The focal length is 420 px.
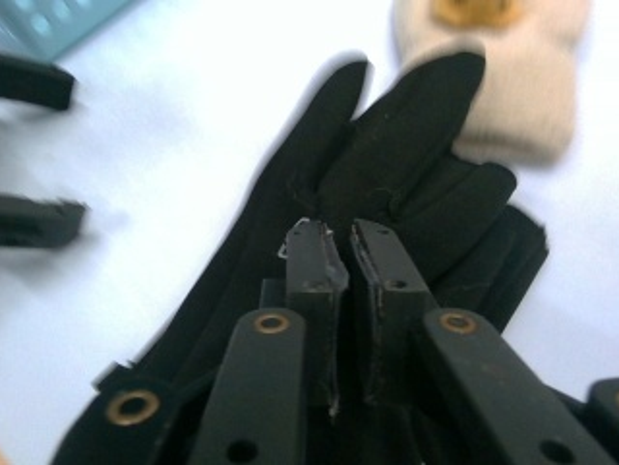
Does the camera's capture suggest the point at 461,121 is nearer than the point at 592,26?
Yes

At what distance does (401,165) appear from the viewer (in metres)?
0.15

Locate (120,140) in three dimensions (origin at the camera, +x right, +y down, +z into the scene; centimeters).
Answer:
(-9.8, -4.8, 21.6)

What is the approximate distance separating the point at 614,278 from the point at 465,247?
57 millimetres

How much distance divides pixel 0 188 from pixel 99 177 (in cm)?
5.3

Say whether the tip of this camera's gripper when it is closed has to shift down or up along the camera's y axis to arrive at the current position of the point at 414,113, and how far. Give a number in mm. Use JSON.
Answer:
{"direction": "up", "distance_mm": 52}

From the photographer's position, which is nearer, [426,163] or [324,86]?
[426,163]

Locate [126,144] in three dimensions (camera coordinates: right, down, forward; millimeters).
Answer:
(-94, -45, 214)

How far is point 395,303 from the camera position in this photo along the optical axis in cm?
7.7

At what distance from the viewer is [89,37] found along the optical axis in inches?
10.43

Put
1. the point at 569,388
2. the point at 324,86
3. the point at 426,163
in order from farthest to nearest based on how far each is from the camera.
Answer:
the point at 324,86
the point at 426,163
the point at 569,388

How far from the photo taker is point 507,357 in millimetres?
62

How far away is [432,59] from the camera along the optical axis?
0.17 m

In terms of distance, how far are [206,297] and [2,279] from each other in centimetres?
10.1

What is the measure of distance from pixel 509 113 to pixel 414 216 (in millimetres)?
62

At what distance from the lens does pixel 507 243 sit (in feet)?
0.49

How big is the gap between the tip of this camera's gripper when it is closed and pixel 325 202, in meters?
0.05

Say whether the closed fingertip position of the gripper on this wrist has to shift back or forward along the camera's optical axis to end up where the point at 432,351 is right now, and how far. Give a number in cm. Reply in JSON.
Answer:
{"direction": "back", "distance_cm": 4.7}

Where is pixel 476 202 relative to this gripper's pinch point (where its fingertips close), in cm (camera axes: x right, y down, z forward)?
(5.3, -1.7, 3.7)

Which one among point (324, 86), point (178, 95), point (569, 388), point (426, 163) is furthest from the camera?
point (178, 95)

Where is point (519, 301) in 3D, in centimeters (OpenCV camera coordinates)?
(7.0, 2.3, 14.1)

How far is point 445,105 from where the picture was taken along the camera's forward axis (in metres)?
0.17

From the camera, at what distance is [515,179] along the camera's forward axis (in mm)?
163

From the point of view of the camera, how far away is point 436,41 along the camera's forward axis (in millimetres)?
194

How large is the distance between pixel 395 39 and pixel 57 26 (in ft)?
0.65

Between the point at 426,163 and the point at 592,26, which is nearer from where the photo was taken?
the point at 426,163

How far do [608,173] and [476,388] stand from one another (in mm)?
158
